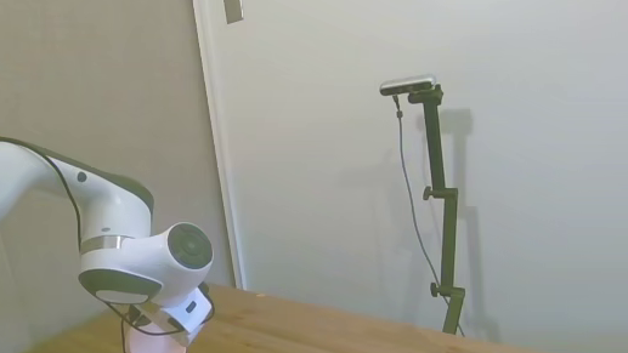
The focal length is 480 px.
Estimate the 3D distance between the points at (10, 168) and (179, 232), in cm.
21.8
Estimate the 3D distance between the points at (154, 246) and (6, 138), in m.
0.216
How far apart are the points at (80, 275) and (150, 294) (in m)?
0.093
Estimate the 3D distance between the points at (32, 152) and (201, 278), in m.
0.267
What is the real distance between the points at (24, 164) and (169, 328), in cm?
37.7
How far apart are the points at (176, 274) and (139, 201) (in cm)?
12.6
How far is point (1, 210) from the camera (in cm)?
50.1
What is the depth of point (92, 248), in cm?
63.2
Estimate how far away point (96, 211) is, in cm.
66.0
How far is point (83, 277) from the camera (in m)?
0.627
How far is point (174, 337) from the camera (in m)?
0.819
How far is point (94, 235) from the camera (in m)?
0.642
